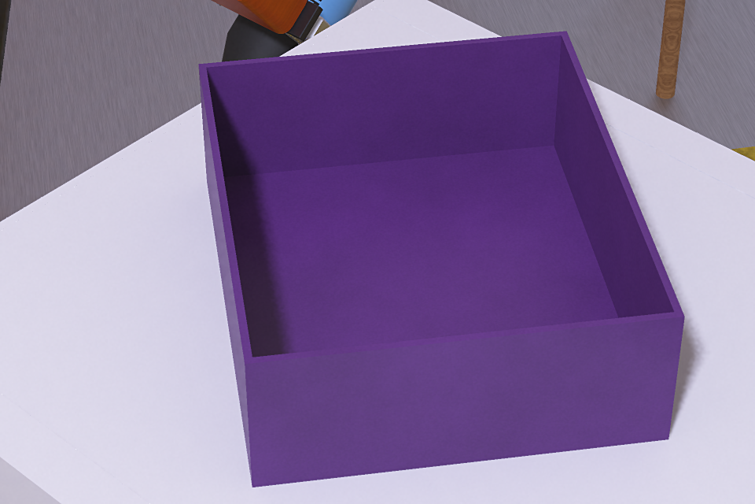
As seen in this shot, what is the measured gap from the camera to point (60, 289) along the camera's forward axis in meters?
0.67

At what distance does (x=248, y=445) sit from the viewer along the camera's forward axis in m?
0.59

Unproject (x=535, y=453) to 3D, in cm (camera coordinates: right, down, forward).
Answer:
(4.9, 6.2, 61.1)

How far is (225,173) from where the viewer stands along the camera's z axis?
71.3 centimetres

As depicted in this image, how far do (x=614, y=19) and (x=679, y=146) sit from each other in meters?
2.38

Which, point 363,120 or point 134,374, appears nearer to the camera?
point 134,374

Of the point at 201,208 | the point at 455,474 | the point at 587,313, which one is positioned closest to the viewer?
the point at 455,474

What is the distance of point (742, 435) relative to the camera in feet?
2.03

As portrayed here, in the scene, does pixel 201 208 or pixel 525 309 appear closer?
pixel 525 309

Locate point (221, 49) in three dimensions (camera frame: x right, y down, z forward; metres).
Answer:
(-0.237, -0.308, 3.020)

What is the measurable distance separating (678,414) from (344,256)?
0.424ft

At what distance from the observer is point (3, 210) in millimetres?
2719

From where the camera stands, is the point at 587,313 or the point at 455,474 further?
the point at 587,313

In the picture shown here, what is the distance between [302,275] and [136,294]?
0.185 ft

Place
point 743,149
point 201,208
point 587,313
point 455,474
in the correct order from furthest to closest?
point 743,149 → point 201,208 → point 587,313 → point 455,474

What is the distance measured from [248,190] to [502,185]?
3.57 inches

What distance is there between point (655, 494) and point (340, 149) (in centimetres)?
18.7

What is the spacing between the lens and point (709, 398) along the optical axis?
631mm

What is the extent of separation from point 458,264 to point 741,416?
0.11m

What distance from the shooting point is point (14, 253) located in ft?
2.25

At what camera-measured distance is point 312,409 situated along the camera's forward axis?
0.58 meters

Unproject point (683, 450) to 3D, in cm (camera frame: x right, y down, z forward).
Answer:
(9.4, 6.1, 61.3)

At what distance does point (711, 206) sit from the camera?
705 millimetres
